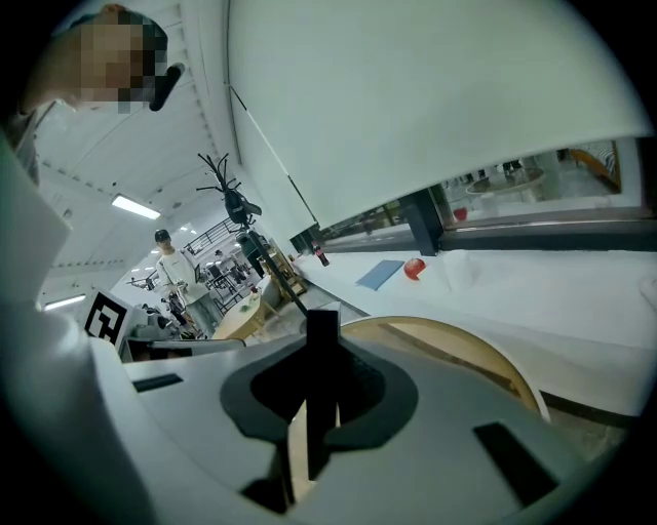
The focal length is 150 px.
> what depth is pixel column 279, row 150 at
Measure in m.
About 1.033 m from the camera.
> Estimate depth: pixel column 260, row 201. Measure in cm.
About 270.2 cm from the camera.
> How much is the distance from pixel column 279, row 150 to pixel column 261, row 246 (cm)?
Looks like 77.6 cm.
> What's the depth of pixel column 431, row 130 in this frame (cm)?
Close to 29.1 cm.
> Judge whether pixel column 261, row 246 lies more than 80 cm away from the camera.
yes
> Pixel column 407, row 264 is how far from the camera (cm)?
That's 54.3 cm.
